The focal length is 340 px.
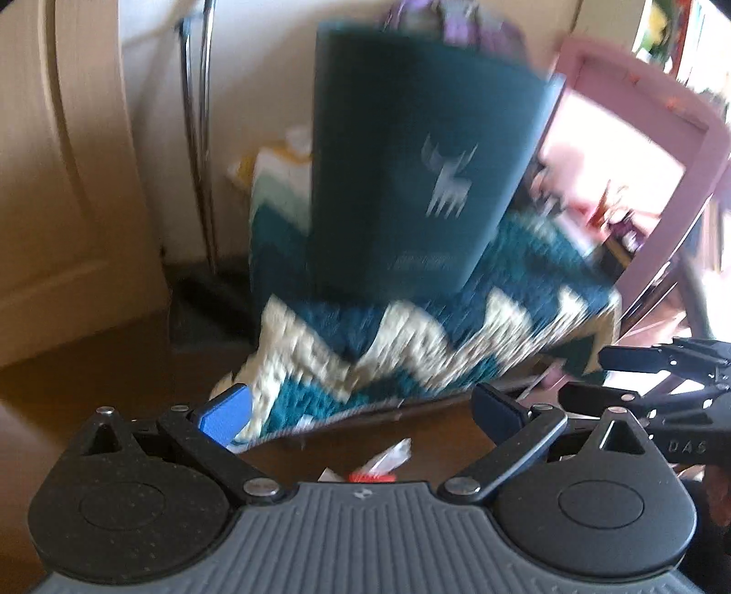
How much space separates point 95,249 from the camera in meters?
0.547

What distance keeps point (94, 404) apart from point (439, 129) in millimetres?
831

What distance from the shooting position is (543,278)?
481 mm

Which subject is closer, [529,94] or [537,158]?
[529,94]

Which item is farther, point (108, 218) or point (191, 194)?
point (191, 194)

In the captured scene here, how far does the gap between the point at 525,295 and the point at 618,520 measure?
0.451 metres

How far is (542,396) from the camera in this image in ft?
2.526

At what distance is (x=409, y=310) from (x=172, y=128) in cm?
58.2

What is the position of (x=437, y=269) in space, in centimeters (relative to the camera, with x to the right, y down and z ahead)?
(8.0, -3.5, 35.7)

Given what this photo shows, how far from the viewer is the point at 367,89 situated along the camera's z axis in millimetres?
206

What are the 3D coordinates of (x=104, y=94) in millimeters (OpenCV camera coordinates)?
(-423, -342, 358)

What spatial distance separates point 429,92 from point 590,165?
1.017 meters

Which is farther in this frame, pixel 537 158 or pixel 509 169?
pixel 537 158

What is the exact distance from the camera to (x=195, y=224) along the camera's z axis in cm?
73.0

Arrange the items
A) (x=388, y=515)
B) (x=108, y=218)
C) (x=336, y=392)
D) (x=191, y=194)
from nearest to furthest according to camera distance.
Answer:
(x=388, y=515), (x=336, y=392), (x=108, y=218), (x=191, y=194)

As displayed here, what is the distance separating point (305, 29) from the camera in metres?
0.473

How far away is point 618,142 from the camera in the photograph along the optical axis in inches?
31.75

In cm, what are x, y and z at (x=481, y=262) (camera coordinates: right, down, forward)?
(17.4, -6.0, 47.8)

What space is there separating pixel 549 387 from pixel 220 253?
0.918 m

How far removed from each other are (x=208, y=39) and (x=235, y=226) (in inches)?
17.62

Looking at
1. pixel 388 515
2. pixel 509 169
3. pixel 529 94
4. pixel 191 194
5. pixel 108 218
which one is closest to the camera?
pixel 388 515

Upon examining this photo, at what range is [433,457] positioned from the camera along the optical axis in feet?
2.127

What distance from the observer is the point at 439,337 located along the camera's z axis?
1.289ft
